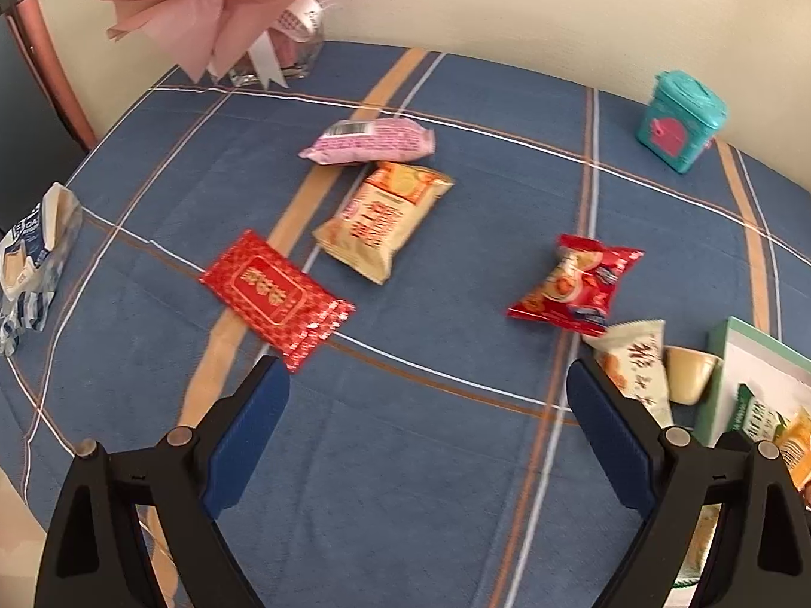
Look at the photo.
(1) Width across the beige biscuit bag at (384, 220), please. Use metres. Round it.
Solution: My estimate is 0.05 metres.
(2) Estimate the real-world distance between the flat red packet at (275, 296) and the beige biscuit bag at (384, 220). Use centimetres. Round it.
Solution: It's about 9 centimetres.
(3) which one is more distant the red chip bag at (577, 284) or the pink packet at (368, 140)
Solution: I'd go with the pink packet.
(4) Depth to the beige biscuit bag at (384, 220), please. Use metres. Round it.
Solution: About 0.24 metres from the camera.
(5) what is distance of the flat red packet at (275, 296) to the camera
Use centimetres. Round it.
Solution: Estimated at 24 centimetres.
